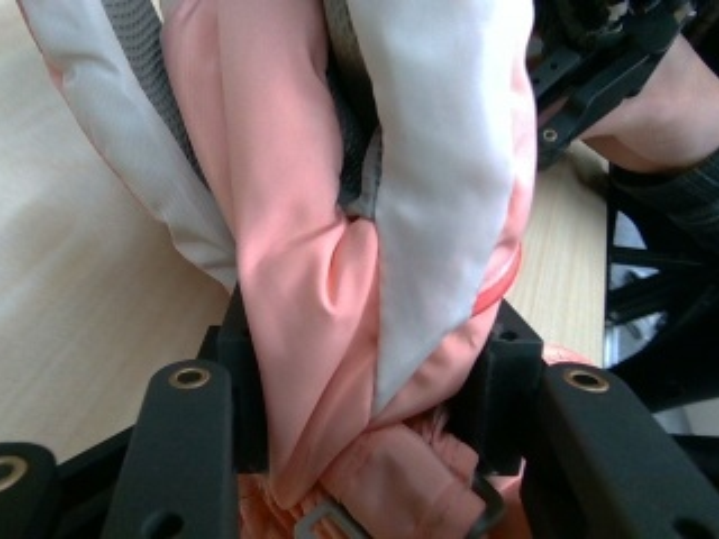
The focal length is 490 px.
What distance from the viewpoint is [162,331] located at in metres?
0.140

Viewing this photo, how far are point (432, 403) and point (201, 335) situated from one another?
0.295ft

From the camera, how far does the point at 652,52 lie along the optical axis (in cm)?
20.3

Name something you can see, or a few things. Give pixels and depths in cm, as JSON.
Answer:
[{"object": "glove", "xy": [333, 270], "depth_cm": 7.3}]

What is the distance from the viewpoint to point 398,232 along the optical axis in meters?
0.071

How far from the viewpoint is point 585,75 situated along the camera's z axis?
8.29 inches

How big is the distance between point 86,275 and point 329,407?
0.315ft

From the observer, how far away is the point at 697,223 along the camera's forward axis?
0.317 meters

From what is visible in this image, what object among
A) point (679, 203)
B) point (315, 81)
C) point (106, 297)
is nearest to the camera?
point (315, 81)

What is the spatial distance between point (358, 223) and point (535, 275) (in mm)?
208

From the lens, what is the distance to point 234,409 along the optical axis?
0.076 metres

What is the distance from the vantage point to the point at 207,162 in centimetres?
8.0

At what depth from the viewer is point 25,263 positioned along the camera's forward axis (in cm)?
12.5

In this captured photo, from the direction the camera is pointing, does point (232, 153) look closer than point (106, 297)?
Yes

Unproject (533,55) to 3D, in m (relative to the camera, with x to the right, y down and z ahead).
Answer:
(0.073, -0.091, 0.214)

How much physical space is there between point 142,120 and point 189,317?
0.256ft

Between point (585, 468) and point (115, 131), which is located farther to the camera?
point (115, 131)

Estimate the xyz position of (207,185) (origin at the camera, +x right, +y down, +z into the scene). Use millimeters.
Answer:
(-28, -16, 88)
